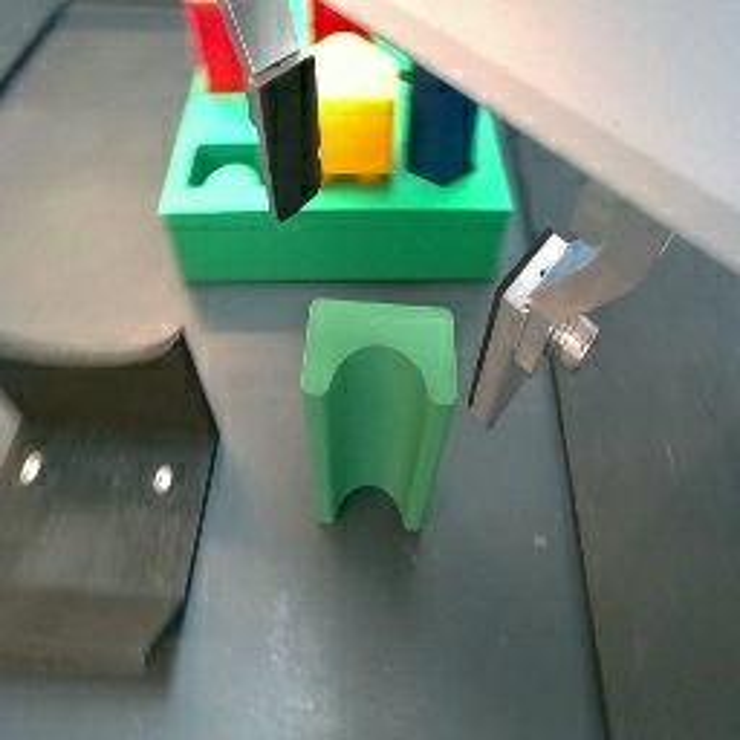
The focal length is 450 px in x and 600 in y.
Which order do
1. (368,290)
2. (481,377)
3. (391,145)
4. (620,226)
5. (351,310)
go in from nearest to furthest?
(620,226) < (481,377) < (351,310) < (391,145) < (368,290)

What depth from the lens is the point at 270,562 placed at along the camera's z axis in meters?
0.24

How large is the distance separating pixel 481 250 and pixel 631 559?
171 millimetres

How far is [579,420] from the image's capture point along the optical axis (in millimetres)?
263

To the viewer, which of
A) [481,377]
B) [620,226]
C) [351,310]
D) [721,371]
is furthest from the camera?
[721,371]

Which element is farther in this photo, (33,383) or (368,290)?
(368,290)

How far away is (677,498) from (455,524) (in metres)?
0.11

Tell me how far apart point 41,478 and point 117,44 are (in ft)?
1.30

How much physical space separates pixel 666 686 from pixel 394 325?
0.538 feet

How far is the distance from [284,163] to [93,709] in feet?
0.68

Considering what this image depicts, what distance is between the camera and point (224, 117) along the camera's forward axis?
33.7 centimetres

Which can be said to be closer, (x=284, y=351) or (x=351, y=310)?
(x=351, y=310)

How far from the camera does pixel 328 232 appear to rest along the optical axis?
303mm

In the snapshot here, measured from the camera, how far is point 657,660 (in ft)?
0.64

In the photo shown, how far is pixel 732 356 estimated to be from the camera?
8.41 inches

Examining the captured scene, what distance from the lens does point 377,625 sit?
228 mm

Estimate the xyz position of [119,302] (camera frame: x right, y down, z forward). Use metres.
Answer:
(-0.173, -0.037, 0.321)

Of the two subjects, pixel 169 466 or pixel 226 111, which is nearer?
pixel 169 466

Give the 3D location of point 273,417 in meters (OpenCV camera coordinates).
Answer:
(-0.055, 0.022, 0.280)

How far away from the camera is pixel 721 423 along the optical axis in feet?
0.68

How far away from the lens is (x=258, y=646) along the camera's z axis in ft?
0.73

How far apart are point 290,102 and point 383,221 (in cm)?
15.9

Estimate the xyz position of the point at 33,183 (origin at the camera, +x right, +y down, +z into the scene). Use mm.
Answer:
(-279, -119, 379)
